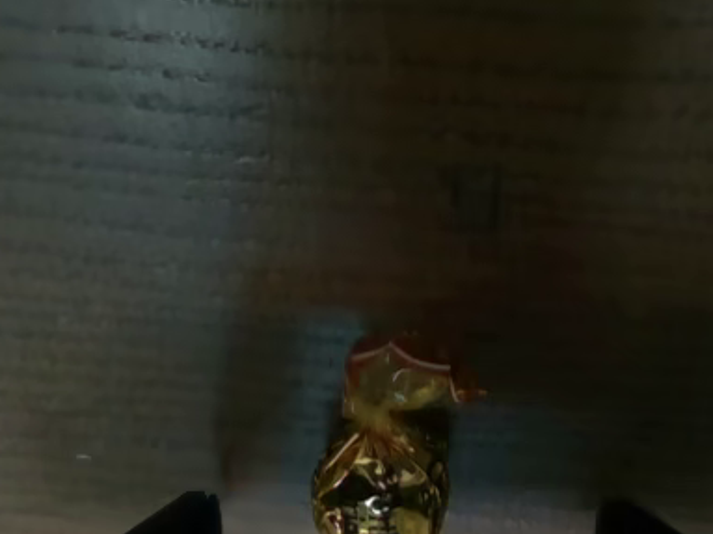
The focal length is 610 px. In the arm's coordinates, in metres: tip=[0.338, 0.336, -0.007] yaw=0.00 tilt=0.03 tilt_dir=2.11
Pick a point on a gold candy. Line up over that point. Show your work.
Gold candy: at (378, 482)
Where the gripper would land: (417, 498)
Error right in the picture ≈ -0.006 m
Error up in the picture ≈ 0.012 m
Picture right, in the arm's axes = (cos(yaw), sin(yaw)) = (cos(0.00), sin(0.00)) = (1.000, 0.000)
Picture up, in the arm's axes = (-sin(yaw), cos(yaw)) = (0.000, 1.000)
Move = error right * picture right + error up * picture up = -0.006 * (1.000, 0.000) + 0.012 * (0.000, 1.000) = (-0.006, 0.012) m
New position = tip + move = (0.338, 0.336) + (-0.006, 0.012) = (0.332, 0.348) m
Length of the move = sqrt((-0.006)^2 + 0.012^2) = 0.013 m
Lined up to begin with (within 0.02 m)? 0.013 < 0.02, so yes
